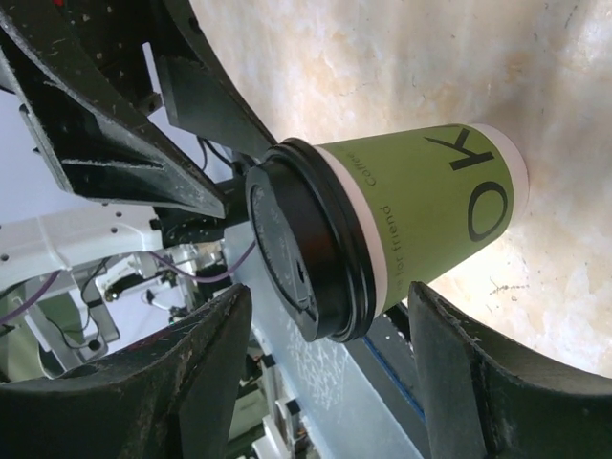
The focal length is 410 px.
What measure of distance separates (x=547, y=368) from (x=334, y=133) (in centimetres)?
30.3

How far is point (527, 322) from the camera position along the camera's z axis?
0.22 meters

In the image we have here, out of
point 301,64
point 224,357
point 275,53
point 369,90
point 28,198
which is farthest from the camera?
point 28,198

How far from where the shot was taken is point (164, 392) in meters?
0.07

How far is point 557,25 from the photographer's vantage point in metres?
0.16

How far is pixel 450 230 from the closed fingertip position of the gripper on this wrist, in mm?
56

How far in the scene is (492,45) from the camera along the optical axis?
0.610 ft

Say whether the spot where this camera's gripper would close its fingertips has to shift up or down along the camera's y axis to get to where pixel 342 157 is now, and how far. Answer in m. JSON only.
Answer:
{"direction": "up", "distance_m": 0.049}

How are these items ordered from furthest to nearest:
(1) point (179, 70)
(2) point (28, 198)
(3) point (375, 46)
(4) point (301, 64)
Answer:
(2) point (28, 198), (4) point (301, 64), (3) point (375, 46), (1) point (179, 70)

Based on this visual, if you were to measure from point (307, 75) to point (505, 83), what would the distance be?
210 millimetres

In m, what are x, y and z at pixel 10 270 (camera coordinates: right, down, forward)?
(-0.298, 0.041, 0.441)

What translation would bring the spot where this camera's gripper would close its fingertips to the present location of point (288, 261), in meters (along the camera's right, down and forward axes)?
(-0.015, -0.009, 0.015)

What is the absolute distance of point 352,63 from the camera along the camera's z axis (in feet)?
0.97

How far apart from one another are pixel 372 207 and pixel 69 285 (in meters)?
0.90

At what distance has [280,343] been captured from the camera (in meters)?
0.80

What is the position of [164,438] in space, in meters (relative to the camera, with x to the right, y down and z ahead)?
(-0.025, 0.037, 0.075)

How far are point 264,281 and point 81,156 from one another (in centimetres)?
56.7

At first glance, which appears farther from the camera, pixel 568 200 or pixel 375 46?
pixel 375 46

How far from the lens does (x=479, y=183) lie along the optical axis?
0.568ft

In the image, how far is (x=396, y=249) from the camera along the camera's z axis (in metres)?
0.15

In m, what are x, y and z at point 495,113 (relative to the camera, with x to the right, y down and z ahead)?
(0.094, -0.057, 0.196)

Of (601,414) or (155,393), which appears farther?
(155,393)

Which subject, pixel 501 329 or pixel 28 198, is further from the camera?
pixel 28 198

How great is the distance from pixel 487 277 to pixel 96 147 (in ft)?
0.73

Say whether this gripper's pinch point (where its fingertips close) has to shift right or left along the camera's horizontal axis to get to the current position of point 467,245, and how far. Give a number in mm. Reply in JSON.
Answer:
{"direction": "right", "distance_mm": 61}

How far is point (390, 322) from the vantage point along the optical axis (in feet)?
1.22

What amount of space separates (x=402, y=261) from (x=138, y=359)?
0.10 metres
